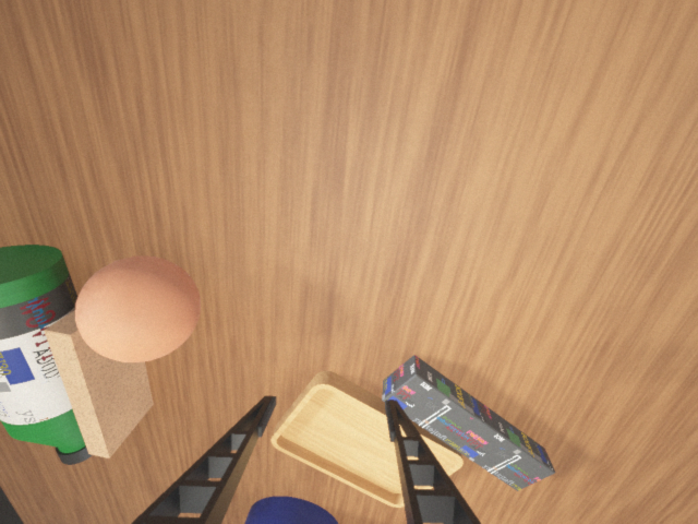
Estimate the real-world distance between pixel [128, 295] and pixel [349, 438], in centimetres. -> about 20.9 centimetres
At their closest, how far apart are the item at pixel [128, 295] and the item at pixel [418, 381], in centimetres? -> about 14.0 centimetres
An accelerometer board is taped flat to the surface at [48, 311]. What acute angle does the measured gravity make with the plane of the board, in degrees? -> about 10°
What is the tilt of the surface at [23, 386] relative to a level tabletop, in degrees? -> about 33°
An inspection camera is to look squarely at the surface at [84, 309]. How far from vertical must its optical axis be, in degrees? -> about 36°
